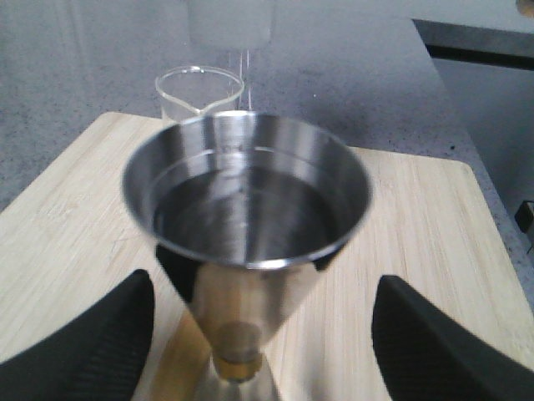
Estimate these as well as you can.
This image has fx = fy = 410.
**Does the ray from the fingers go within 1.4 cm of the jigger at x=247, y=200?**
no

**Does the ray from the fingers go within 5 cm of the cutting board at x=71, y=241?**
no

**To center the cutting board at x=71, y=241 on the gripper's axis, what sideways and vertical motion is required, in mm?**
left 98 mm, down 30 mm

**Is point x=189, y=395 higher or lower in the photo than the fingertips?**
lower

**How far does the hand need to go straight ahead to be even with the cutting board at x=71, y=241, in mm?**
about 92 mm

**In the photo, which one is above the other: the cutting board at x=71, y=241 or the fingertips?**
the cutting board at x=71, y=241

